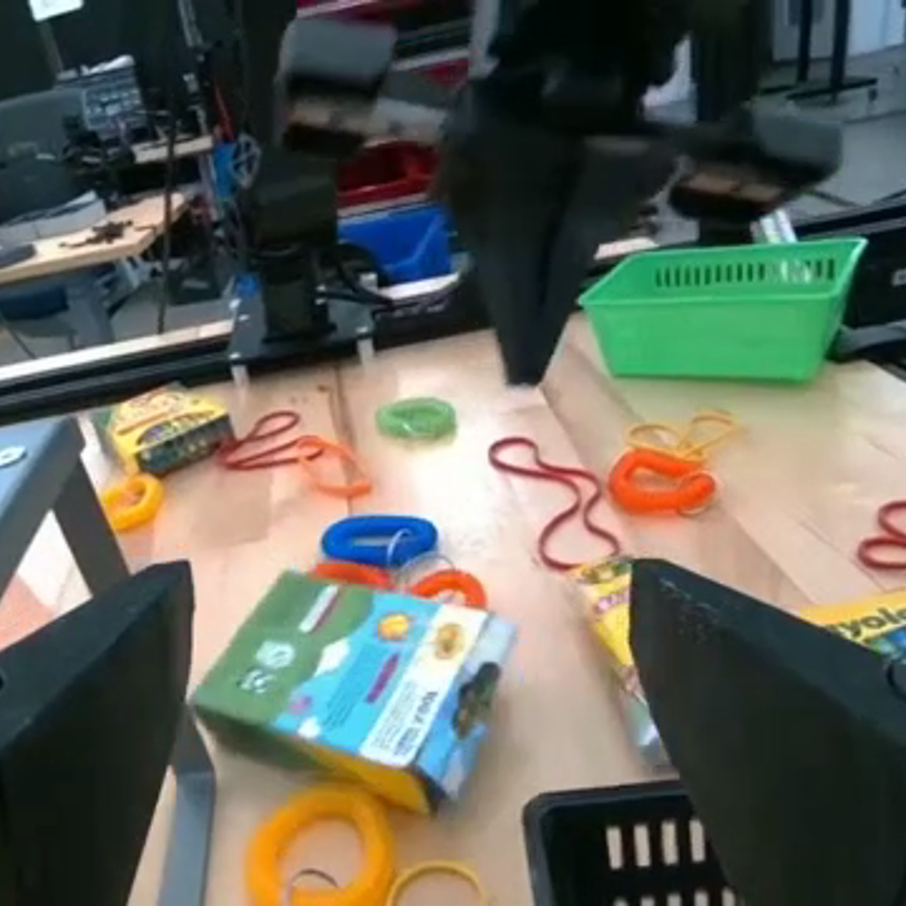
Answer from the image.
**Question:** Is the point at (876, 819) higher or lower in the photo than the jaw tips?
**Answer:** In the photo, the point at (876, 819) appears lower than the jaw tips.

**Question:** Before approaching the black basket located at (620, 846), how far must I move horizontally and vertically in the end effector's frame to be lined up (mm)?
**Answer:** Go 62 millimeters right and 111 millimeters down.

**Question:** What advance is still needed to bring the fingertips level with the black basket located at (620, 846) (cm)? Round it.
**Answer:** That'd be 7 centimeters.

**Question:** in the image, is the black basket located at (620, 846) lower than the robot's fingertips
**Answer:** Yes.

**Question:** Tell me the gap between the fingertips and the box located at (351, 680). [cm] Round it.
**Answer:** Estimated at 20 centimeters.

